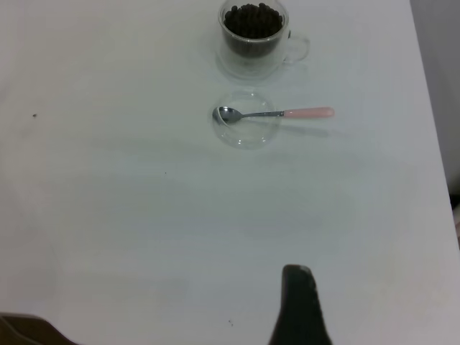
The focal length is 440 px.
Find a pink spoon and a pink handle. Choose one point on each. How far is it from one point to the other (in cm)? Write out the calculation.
Pink spoon: at (231, 115), depth ≈ 55.6 cm
Pink handle: at (310, 113), depth ≈ 52.8 cm
Gap across the image ≈ 9.6 cm
Depth gap = 55.6 - 52.8 = 2.8 cm
Distance = sqrt(gap across the image^2 + depth gap^2) = sqrt(9.6^2 + 2.8^2) = 10.0 cm
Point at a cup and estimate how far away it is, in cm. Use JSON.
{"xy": [246, 57], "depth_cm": 57.3}
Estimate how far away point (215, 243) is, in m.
0.48
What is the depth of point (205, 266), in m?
0.46
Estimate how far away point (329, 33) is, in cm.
63.1
